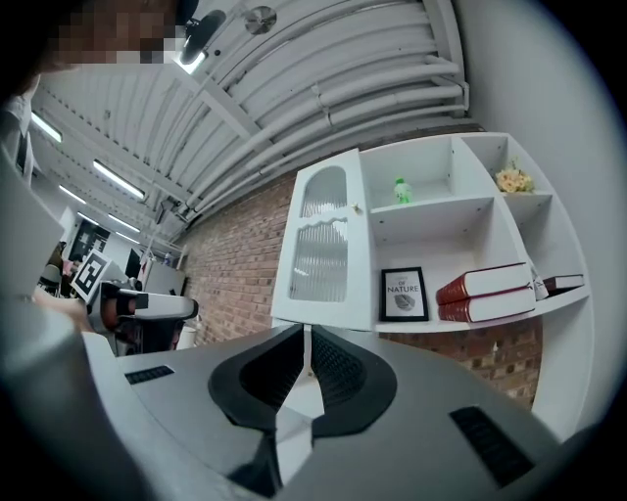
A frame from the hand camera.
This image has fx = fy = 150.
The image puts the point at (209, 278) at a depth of 1.40 m.
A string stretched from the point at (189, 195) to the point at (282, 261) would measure 2.96 m.
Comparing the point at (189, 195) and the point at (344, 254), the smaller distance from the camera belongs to the point at (344, 254).
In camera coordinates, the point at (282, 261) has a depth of 0.50 m.
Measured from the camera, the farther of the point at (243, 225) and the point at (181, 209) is the point at (181, 209).
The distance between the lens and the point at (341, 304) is 0.34 m.
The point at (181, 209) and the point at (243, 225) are 1.77 m apart.
